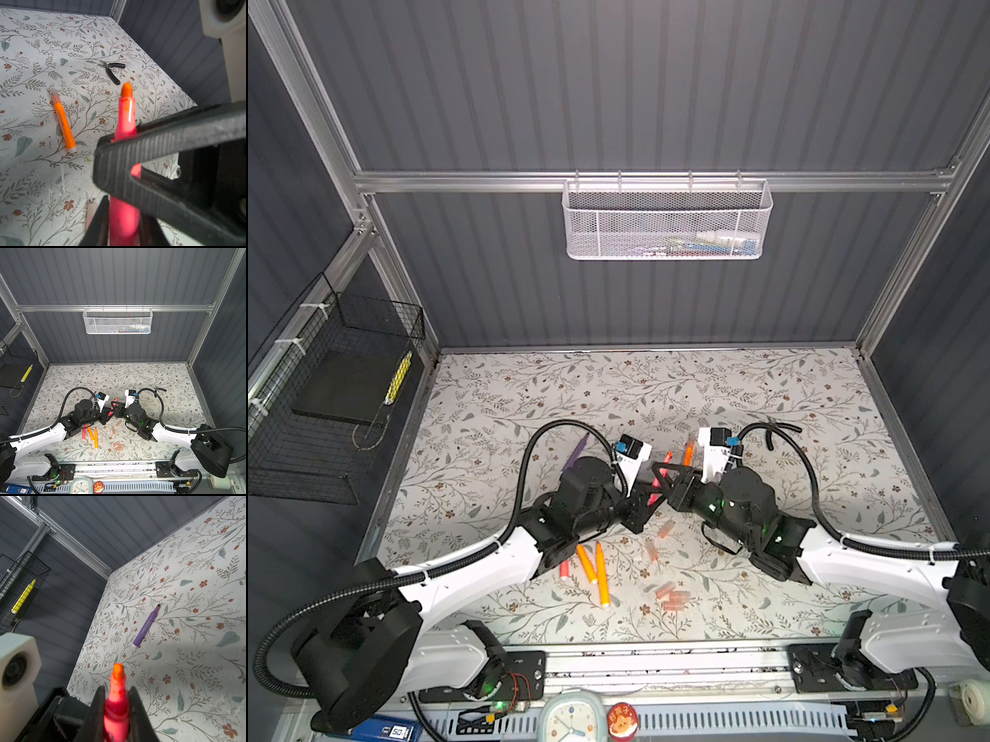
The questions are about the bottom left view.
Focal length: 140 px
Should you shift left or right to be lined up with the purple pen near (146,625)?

Right, that's it.

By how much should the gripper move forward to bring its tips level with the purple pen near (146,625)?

Still 24.6 cm.

